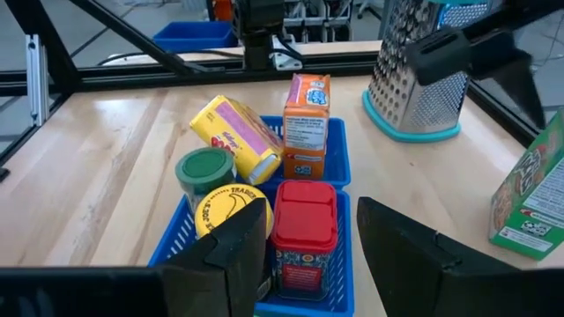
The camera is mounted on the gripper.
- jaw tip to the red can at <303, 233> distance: 9 centimeters.
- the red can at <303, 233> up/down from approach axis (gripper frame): Down 6 centimeters.
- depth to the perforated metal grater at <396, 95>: 39 centimeters.
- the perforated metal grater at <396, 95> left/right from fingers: Right 14 centimeters.
